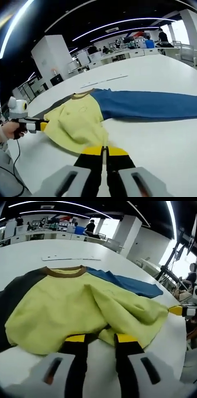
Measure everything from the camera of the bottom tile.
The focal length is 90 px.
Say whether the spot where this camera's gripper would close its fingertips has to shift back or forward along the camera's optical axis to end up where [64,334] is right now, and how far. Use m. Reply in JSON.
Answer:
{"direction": "back", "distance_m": 0.019}

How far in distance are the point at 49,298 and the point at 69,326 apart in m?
0.070

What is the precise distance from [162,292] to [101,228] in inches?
237.89

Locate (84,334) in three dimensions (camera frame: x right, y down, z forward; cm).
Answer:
(-2.0, 4.9, 11.5)

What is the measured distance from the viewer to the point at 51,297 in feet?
0.481

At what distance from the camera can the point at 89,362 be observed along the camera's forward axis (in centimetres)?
9.2

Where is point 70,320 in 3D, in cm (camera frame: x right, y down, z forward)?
(-4.3, 3.1, 12.4)

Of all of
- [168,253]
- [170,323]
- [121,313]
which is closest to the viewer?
[121,313]

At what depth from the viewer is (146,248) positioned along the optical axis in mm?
3494

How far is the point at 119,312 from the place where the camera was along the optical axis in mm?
128

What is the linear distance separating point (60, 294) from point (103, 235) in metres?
4.158

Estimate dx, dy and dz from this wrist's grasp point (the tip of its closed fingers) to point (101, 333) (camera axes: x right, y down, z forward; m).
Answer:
(0.005, 0.004, 0.002)

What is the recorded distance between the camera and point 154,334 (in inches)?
5.88

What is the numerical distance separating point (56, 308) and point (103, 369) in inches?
4.71

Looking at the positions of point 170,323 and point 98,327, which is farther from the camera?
point 170,323

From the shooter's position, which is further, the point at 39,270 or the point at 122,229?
the point at 122,229

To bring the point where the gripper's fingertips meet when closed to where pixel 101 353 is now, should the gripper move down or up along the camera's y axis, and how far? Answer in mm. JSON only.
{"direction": "down", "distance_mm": 28}

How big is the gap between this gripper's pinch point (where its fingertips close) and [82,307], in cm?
4.6

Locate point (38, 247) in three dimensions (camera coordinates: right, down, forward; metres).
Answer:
(-0.348, -0.292, 0.340)

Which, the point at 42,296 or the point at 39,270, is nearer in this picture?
the point at 42,296

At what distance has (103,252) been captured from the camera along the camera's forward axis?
1.916 ft

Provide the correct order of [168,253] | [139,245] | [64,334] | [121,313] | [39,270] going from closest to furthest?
[64,334]
[121,313]
[39,270]
[168,253]
[139,245]

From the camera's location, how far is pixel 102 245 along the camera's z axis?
2338 millimetres

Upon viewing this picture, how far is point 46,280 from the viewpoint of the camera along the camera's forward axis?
0.174 meters

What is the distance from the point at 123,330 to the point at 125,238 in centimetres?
410.8

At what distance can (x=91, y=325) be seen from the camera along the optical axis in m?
0.125

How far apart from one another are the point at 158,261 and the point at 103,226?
402.9cm
